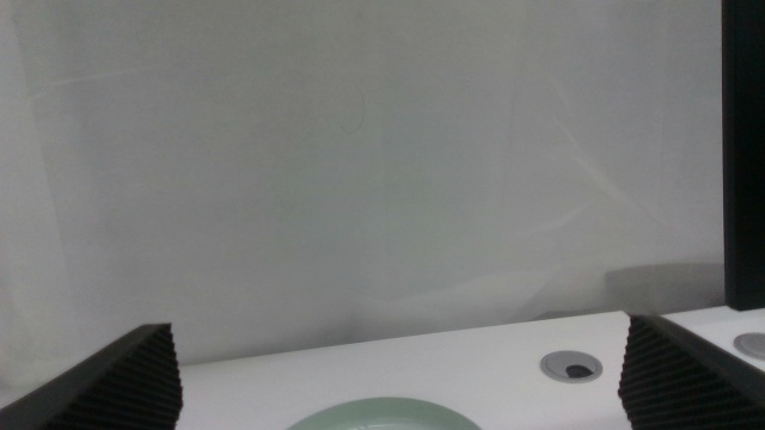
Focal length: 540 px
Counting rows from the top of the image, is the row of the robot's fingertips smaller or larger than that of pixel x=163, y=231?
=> Larger.
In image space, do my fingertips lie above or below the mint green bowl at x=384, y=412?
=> Above.
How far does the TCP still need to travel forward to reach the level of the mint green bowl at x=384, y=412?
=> About 0.269m.
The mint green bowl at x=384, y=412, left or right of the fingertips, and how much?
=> Left 0.004m.
